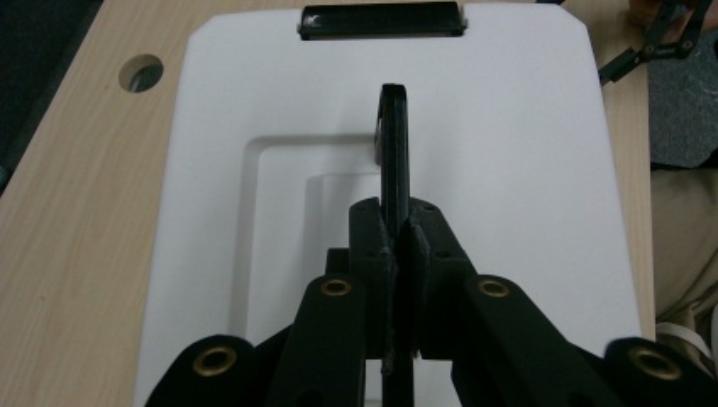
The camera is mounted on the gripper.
Work out whether the lid located at x=510, y=170 or pixel x=292, y=29 is the more distant one. Answer in JSON.
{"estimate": "pixel x=292, y=29"}
Camera-to-pixel x=332, y=21 range in millimetres? Answer in JSON.
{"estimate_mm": 139}
What distance is pixel x=204, y=100 from the camera at in millimetres? Answer in JSON.
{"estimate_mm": 138}
Find the depth of the upright handle located at x=393, y=143. (Unit: millimetres) Answer in JSON.
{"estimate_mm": 99}
